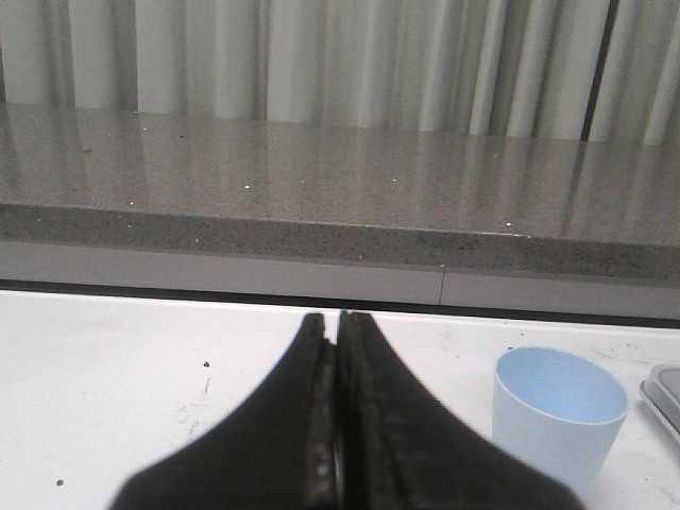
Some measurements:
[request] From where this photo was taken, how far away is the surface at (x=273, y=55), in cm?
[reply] 111.4 cm
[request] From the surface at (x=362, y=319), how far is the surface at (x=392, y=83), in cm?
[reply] 108.3 cm
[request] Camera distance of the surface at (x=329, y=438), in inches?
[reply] 3.0 in
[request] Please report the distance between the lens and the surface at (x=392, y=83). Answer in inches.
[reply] 44.9 in
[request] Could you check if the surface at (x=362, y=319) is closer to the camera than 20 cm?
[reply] yes
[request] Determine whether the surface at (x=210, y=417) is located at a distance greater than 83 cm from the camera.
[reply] no
